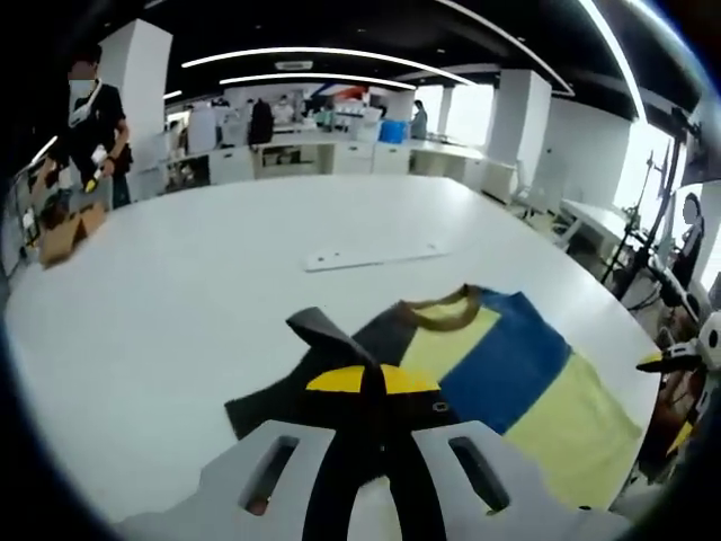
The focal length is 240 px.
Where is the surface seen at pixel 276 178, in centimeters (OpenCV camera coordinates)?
(-35.2, -32.9, 80.8)

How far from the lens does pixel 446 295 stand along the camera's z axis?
0.365 metres

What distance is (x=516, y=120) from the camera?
2.847 meters

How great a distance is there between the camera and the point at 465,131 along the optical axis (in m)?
4.356

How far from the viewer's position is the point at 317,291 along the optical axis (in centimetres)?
34.7

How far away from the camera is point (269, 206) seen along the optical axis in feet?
1.926

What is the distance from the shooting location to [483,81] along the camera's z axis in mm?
3555

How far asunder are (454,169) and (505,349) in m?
2.947

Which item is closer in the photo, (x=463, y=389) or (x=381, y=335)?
(x=463, y=389)

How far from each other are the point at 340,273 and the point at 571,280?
0.549 meters

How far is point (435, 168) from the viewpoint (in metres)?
2.982

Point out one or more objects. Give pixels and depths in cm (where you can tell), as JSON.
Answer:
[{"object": "white table", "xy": [204, 306], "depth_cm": 28.8}, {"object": "cardboard box", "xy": [67, 234]}, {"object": "thin white strip", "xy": [372, 257], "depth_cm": 43.0}, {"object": "brown collar", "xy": [442, 311], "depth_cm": 32.5}, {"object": "blue chest band", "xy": [496, 365]}]

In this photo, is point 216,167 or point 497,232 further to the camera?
point 216,167

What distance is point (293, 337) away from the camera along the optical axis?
273mm

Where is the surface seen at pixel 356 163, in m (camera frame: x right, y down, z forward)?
(-0.132, -0.978, 2.141)

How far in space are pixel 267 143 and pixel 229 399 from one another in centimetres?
215.9

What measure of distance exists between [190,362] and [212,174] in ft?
6.920
